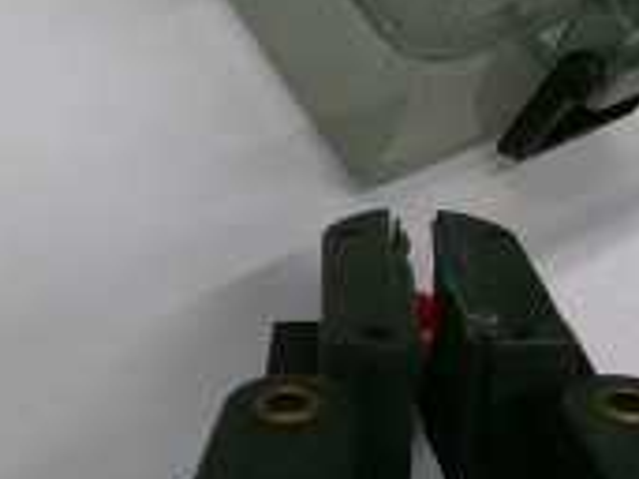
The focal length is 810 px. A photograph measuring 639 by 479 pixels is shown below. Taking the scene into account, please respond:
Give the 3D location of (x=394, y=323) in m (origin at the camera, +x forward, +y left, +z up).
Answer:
(0.072, -0.007, -0.008)

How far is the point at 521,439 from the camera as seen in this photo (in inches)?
2.75

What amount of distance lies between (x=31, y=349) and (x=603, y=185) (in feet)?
0.302

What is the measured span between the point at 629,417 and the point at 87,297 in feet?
0.235

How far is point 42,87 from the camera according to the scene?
125 mm

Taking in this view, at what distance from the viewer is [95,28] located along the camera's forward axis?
0.133 metres

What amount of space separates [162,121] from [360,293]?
0.060 meters

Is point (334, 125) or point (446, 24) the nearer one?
point (446, 24)

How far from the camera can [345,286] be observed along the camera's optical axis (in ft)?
0.261

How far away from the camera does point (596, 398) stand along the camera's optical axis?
0.210 feet

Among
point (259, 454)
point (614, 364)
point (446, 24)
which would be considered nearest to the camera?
point (259, 454)

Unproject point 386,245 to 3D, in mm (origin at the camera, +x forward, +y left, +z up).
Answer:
(87, -7, -1)

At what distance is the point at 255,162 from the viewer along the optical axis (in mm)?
125

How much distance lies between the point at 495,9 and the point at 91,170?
61mm

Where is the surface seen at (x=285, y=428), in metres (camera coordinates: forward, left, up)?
(0.061, 0.003, -0.014)

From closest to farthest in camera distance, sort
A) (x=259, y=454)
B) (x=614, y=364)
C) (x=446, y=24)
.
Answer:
(x=259, y=454) → (x=446, y=24) → (x=614, y=364)

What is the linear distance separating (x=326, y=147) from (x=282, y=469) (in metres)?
0.078

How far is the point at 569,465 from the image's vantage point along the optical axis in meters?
0.062

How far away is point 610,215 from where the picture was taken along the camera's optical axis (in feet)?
0.430

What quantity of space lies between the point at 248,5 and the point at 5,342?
0.065 metres

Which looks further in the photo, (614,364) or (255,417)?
(614,364)

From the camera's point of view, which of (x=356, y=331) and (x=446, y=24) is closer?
(x=356, y=331)

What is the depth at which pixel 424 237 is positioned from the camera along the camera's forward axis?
0.123m
